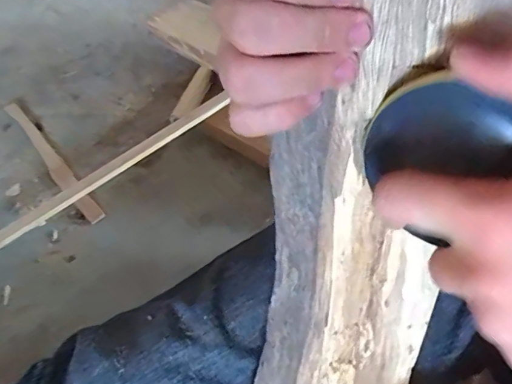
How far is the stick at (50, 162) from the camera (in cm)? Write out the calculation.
Edge pixels: (9, 104), (97, 221)
True size ≈ 22.6 cm
Size in the image = √((97 - 9)² + (221 - 104)²) = 146 px
Focal length ≈ 440 px
Depth = focal length · true size / size in the image = 440 · 22.6 / 146 = 68.1 cm
